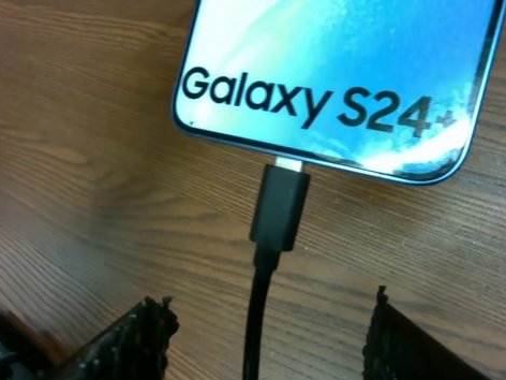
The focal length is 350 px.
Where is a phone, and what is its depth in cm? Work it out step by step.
Location: (336, 84)
Edges: (175, 92), (484, 92)
Span in pixels = 484 − 175 = 309 px
Actual span ≈ 8.4 cm
Depth = focal length × actual span / span in pixels = 350 × 8.4 / 309 = 9.5 cm
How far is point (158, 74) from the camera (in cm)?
35.8
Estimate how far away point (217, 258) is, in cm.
29.4
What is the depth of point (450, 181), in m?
0.230
